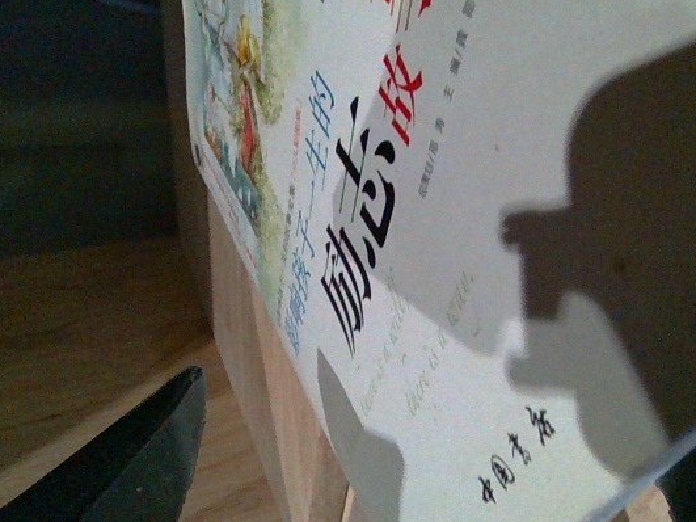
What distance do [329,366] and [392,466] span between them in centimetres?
3.4

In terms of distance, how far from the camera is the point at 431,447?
9.8 centimetres

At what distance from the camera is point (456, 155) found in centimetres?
7.9

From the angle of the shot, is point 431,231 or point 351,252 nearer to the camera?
point 431,231

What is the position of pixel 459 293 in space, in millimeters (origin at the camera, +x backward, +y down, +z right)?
(-83, 5, 18)

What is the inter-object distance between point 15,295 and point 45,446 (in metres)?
0.150

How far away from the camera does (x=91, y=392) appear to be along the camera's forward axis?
31.5 cm

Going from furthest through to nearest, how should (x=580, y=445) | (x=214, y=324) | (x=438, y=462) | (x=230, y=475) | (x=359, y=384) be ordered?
(x=214, y=324)
(x=230, y=475)
(x=359, y=384)
(x=438, y=462)
(x=580, y=445)

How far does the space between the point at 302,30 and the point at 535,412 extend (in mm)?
93

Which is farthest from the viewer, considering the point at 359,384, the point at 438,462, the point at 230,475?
the point at 230,475

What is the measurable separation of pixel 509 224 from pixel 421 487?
60mm

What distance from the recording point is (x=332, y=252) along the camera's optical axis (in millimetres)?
123

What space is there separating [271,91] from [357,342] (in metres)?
0.070

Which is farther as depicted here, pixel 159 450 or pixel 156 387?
pixel 156 387

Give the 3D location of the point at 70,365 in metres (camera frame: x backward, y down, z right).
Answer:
(-0.332, 0.065, -0.174)

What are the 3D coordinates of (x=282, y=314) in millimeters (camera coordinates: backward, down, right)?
(-171, 17, -21)

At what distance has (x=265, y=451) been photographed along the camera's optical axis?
26.7 centimetres

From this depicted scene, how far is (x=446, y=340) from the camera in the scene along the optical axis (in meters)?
0.088

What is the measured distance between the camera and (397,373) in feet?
0.345

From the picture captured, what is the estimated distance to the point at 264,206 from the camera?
162mm

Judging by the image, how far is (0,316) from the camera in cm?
36.4

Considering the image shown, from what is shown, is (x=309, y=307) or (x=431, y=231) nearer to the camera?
(x=431, y=231)
